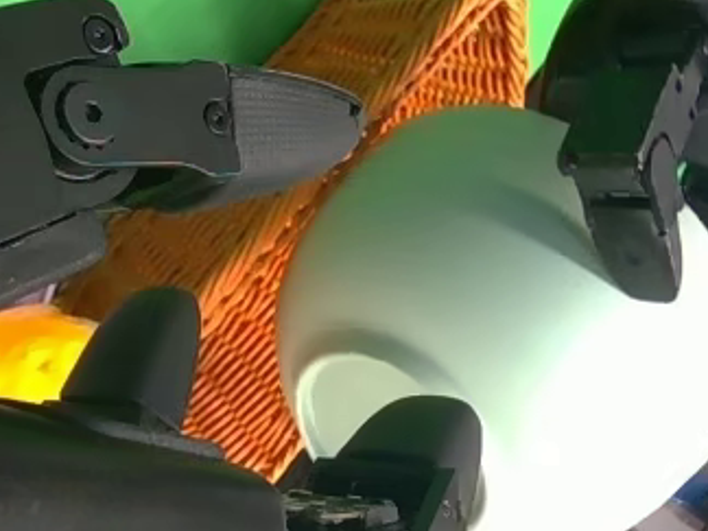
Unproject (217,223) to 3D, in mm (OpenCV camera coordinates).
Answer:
(-56, -17, 344)

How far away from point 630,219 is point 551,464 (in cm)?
8.7

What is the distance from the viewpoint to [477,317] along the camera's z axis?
11.11 inches

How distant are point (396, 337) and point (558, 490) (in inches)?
2.96

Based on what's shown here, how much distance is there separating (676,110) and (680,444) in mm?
114

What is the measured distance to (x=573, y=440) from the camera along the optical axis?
0.283m

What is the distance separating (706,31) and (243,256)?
17.6cm

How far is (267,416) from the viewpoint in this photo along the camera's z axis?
0.479 m

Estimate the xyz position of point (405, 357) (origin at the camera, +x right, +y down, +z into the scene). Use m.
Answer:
(0.017, 0.031, 0.289)

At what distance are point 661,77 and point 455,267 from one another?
85 millimetres

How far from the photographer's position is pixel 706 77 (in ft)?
0.918

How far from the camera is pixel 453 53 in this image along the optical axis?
1.472 ft

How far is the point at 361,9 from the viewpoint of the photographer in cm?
40.7

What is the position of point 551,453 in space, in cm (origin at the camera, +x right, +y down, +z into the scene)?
(6.5, 6.2, 28.4)

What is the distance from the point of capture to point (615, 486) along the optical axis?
0.955 feet

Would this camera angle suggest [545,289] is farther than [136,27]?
No

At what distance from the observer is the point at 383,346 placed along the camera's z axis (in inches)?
11.54

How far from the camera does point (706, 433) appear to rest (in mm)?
300

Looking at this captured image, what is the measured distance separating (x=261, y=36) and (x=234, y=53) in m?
0.018
